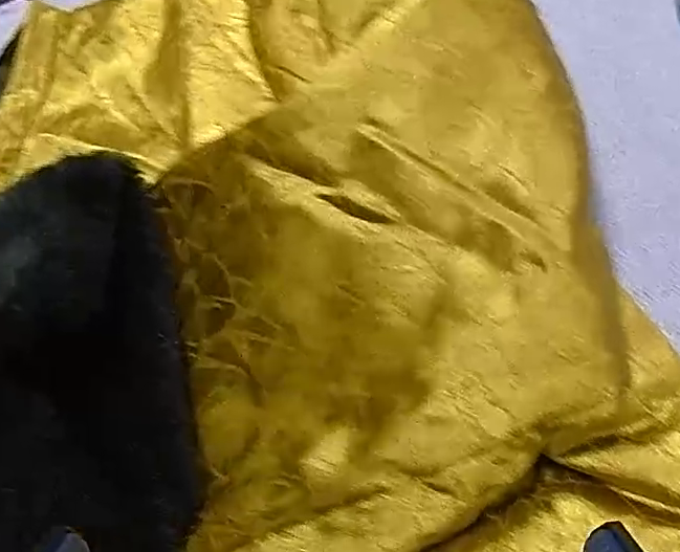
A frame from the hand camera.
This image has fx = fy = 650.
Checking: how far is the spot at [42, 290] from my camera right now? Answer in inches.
6.6 inches
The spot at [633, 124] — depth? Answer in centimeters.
22.5 centimeters
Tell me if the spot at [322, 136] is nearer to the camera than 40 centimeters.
yes
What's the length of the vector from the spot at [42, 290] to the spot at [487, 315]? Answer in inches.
4.8 inches
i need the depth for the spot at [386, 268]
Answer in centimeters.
17.2 centimeters
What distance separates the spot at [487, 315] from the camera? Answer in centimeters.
16.2 centimeters
